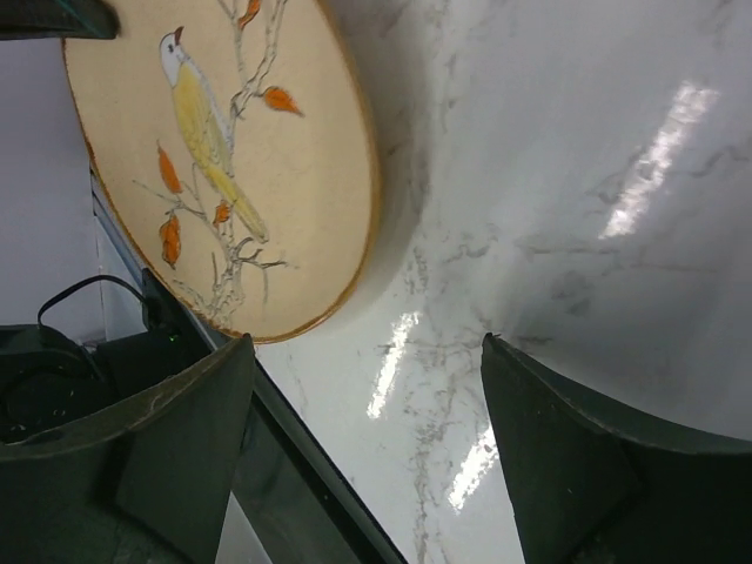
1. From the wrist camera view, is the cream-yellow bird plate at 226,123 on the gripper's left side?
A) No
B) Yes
B
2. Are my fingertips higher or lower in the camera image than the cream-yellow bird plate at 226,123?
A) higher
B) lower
B
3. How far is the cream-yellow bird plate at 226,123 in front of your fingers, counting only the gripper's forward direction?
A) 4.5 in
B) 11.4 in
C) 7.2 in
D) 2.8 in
A
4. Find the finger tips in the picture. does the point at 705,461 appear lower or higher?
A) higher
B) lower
B
